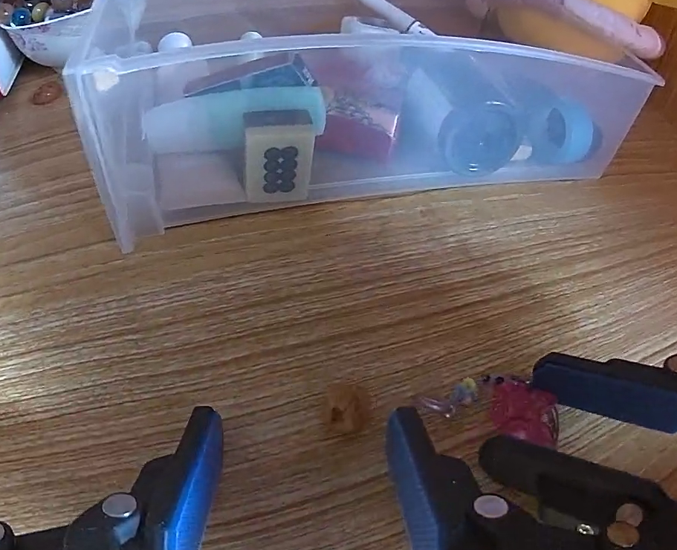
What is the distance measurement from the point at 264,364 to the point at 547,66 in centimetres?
15.5

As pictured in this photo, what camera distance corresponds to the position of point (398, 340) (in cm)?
15.2

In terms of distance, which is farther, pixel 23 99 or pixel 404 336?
pixel 23 99

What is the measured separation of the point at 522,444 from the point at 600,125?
0.554 ft

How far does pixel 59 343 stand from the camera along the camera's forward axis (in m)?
0.135

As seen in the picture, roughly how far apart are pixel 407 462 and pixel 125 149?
123 millimetres

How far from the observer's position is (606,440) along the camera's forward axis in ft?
0.439

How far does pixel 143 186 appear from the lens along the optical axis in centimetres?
14.7

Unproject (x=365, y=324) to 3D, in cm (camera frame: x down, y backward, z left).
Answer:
(1.7, -15.4, -0.9)

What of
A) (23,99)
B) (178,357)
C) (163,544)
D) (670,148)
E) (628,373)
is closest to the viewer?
(163,544)

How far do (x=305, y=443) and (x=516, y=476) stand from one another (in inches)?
2.42

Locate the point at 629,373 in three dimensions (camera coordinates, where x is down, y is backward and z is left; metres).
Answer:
(0.028, -0.114, -0.088)

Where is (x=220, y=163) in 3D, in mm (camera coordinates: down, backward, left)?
(-39, -152, 41)

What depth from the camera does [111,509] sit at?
6.8 centimetres

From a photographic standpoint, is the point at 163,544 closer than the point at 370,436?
Yes

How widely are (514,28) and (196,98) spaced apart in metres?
0.261

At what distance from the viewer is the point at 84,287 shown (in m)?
0.150

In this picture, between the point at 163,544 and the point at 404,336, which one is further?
the point at 404,336

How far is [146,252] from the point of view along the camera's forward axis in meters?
0.163

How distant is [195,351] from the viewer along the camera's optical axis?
5.52 inches

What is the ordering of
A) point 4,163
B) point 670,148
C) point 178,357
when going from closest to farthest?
point 178,357
point 4,163
point 670,148

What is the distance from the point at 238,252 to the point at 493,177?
124 mm

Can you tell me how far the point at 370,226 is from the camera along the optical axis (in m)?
0.184
